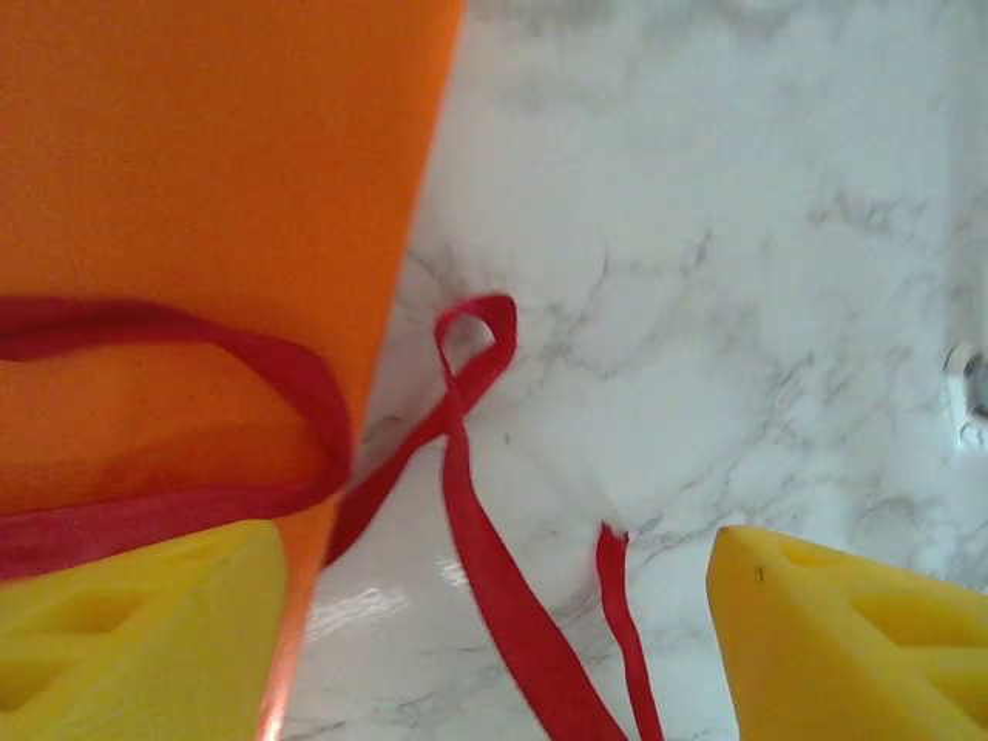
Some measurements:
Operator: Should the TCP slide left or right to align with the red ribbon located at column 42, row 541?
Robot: Left
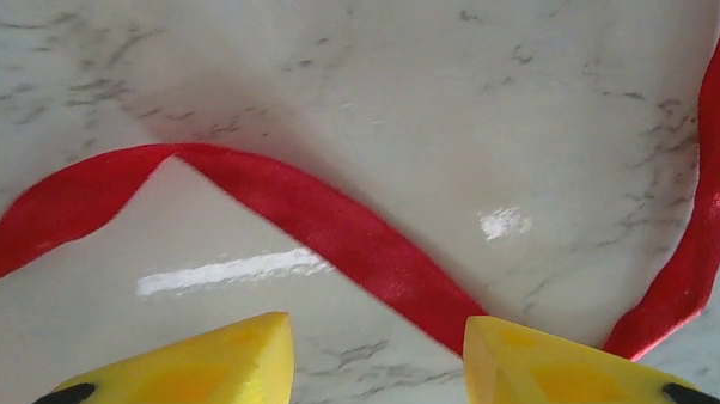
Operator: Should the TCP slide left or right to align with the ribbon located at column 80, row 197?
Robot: Left
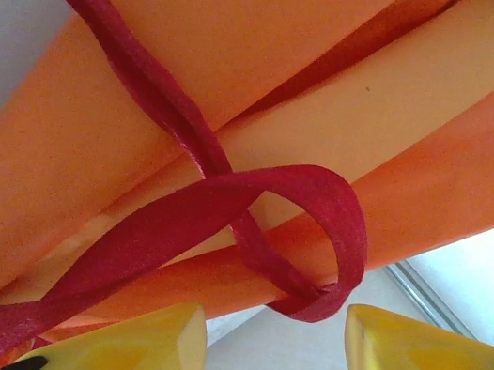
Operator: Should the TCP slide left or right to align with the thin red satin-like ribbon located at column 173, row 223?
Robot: Left
